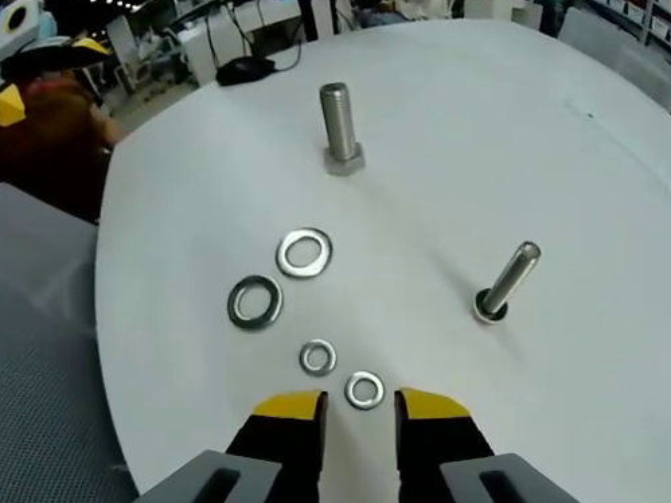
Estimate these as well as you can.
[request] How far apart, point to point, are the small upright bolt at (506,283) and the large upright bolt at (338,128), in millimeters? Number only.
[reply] 143
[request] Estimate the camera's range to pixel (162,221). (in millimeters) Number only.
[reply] 224
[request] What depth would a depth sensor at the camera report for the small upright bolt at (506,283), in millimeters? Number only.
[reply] 105
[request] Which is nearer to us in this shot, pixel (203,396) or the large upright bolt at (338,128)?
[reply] pixel (203,396)
